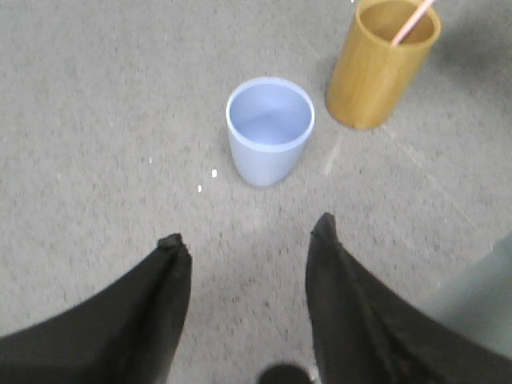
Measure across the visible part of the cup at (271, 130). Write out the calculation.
True size: about 7.3 cm
Opposite edges: (228, 136), (312, 125)
Size in pixels = sqrt((312 - 228)^2 + (136 - 125)^2) = 85 px
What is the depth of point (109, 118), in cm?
45.9
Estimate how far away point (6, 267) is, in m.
0.375
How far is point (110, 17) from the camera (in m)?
0.534
